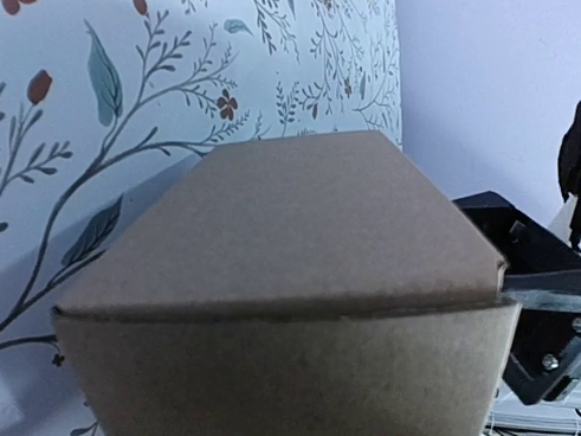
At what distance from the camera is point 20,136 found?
0.086 meters

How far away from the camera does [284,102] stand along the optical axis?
219 mm

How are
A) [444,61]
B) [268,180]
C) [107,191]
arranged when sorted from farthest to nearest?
[444,61] > [107,191] > [268,180]

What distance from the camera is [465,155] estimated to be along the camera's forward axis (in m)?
0.577

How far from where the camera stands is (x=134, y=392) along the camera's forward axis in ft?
0.167

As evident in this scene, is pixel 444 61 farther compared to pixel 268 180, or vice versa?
pixel 444 61

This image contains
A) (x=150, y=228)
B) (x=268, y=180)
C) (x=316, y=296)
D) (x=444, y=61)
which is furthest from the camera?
(x=444, y=61)

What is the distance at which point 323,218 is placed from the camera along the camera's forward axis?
2.74 inches

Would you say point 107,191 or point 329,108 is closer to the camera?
point 107,191

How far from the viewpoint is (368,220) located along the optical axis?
0.220ft

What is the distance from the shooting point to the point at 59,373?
97mm

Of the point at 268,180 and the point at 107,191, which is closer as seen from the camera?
the point at 268,180

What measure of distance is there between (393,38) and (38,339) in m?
0.537

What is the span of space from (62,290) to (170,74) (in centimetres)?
8.4

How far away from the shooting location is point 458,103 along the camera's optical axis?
1.852 feet

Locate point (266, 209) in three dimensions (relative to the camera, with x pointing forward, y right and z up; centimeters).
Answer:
(7.7, -0.5, 0.2)

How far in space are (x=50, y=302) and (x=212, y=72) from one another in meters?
0.109

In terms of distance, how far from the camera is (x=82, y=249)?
10.6cm

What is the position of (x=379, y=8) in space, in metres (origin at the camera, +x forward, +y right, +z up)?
(0.426, 0.103, 0.247)

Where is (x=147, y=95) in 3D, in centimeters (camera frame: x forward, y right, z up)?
(12.6, -4.8, 4.1)

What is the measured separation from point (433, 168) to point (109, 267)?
23.81 inches

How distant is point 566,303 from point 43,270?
0.176 m

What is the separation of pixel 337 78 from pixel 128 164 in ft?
0.717
